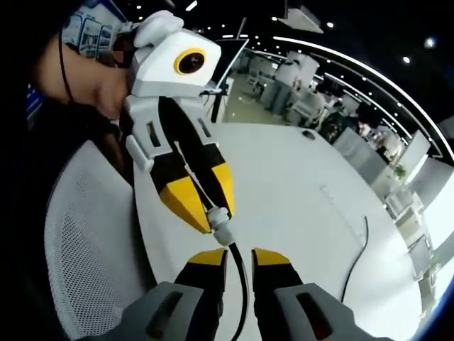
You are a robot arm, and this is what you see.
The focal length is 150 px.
The segment joining the gland at pixel 221,226 and the spot at pixel 239,70 has a length of 5517 mm.
From the camera's viewpoint, the farther of the spot at pixel 244,164 and the gland at pixel 221,226 is the spot at pixel 244,164.
The spot at pixel 310,73 and the spot at pixel 239,70 differ in depth, and the closer of them is the spot at pixel 310,73.
From the lens, the spot at pixel 138,113 is about 98 mm away.
The camera sees the spot at pixel 317,221 at a depth of 382 mm.
The distance separating the spot at pixel 138,113 and the spot at pixel 131,128 is roughly 14 mm.
The distance of the spot at pixel 317,221 from the spot at pixel 244,164 is about 292 mm.
From the lens, the spot at pixel 269,191 is about 414 mm away.
